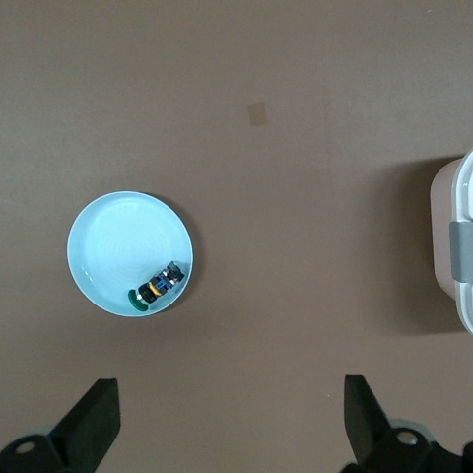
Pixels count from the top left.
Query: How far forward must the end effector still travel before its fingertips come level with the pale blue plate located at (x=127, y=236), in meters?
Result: Around 0.402 m.
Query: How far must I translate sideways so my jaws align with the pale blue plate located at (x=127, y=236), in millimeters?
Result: 183 mm to the left.
